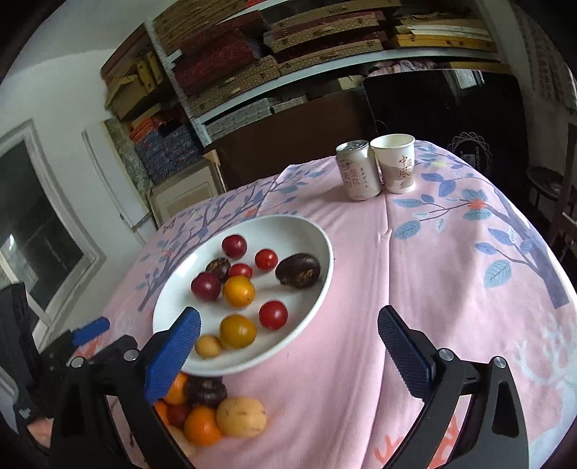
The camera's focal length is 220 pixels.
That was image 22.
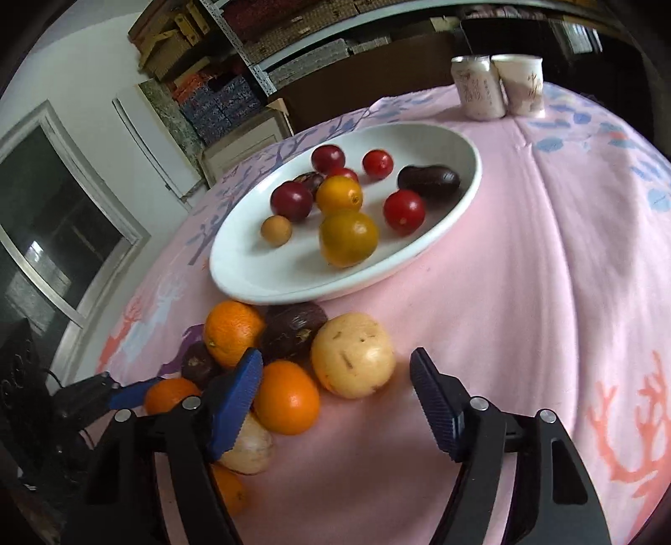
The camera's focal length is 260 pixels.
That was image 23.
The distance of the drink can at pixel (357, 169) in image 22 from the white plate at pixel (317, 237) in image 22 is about 134 millimetres.
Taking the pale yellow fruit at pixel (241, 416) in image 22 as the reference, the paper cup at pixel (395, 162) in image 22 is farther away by 151 millimetres.
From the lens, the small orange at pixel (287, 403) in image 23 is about 108 millimetres away.
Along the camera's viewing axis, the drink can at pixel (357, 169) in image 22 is 313 millimetres out.
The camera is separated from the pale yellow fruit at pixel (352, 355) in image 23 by 107 millimetres.
